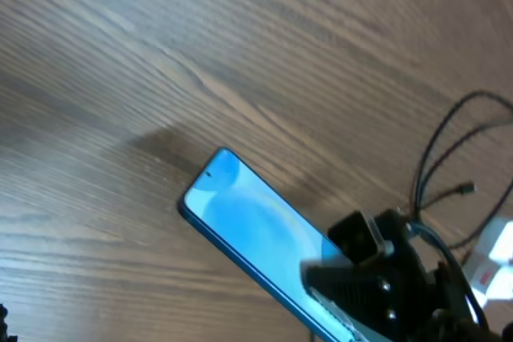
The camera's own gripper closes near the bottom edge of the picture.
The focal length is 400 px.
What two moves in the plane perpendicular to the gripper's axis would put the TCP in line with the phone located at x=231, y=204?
right 18 millimeters, down 46 millimeters
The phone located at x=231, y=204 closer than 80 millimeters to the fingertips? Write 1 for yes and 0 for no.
0
